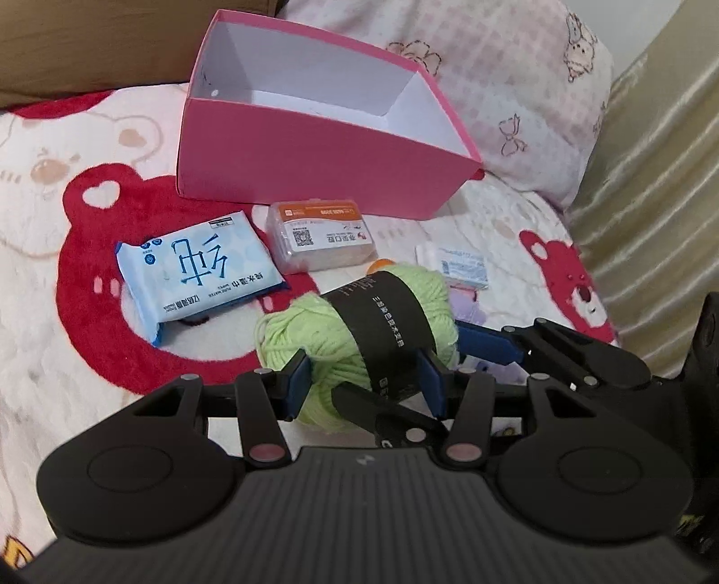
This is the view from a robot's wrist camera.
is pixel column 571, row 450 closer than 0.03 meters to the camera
no
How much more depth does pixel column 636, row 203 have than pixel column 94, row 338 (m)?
about 0.516 meters
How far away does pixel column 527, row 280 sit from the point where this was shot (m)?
about 0.430 meters
